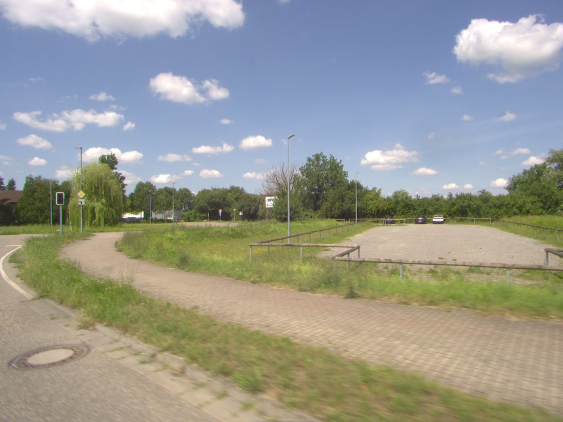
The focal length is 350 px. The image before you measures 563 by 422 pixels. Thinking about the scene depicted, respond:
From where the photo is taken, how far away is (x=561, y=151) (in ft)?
207

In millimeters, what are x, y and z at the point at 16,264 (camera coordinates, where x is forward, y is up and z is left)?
(11443, -1696, 8802)

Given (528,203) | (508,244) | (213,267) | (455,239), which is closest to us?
(213,267)

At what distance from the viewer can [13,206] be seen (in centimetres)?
6386

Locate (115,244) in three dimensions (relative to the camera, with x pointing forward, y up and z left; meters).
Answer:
(19.91, -1.87, 9.58)

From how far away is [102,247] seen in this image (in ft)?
59.4

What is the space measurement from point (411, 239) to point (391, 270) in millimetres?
18484

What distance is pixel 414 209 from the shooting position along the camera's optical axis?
66.7m

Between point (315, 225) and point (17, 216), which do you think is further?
point (17, 216)

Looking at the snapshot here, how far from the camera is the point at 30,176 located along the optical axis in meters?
63.1

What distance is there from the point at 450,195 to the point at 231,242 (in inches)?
1983

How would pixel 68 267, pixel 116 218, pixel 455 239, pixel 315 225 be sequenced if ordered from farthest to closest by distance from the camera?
pixel 116 218 > pixel 315 225 > pixel 455 239 > pixel 68 267

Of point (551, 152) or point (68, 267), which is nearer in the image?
point (68, 267)

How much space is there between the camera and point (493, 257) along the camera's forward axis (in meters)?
18.3

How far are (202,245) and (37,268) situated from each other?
65.1 feet

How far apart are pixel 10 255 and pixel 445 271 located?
16791 millimetres

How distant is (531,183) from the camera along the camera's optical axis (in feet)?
210

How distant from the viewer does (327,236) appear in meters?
35.6

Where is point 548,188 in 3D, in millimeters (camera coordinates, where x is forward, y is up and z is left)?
(57620, 3631, -44483)

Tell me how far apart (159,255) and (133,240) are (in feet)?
23.3

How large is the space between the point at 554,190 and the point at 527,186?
5.86m

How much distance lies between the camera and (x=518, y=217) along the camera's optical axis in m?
51.4

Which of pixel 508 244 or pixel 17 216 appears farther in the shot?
pixel 17 216
